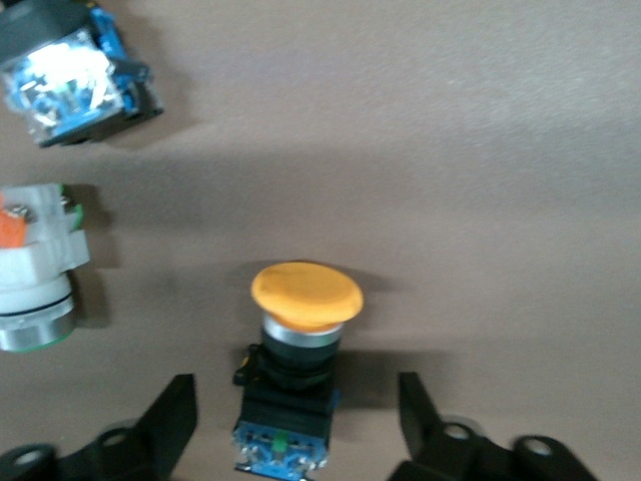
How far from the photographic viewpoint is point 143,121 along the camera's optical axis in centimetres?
14.2

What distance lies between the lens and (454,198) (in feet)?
0.463

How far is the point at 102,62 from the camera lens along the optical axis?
11.2 cm

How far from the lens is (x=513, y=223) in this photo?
14.1 centimetres

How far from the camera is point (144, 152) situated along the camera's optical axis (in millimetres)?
149

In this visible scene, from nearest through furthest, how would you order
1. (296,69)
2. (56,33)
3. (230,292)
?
(56,33) < (296,69) < (230,292)

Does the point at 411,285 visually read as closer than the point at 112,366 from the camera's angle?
Yes

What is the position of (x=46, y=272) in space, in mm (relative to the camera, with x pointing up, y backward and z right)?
(-11, -141, -102)

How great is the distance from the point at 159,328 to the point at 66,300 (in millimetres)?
37

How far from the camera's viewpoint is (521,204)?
13.9cm

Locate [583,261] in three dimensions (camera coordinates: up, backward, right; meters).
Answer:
(-0.007, -0.142, 0.096)

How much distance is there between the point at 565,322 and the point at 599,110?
77 millimetres

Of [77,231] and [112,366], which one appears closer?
[77,231]

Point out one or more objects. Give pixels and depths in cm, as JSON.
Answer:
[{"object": "yellow-capped button", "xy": [297, 351], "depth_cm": 13.4}]

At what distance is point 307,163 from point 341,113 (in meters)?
0.021

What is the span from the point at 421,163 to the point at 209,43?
8.7 centimetres

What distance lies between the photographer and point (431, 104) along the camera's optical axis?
0.134 meters

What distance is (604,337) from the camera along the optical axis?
148 millimetres
